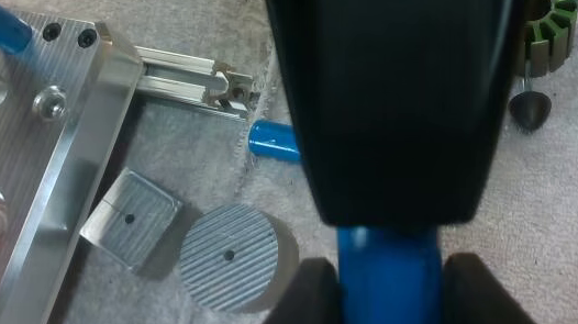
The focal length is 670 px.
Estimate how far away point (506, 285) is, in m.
0.31
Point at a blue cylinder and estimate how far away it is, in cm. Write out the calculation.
Pixel: (387, 265)
Edge pixels: (342, 290), (441, 290)
Size in the image = 441 - 342 = 99 px
Actual size ≈ 1.3 cm
Distance from the camera = focal length * actual size / size in the image = 670 * 1.3 / 99 = 8.8 cm
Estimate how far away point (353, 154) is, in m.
0.07
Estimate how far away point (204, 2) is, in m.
0.40
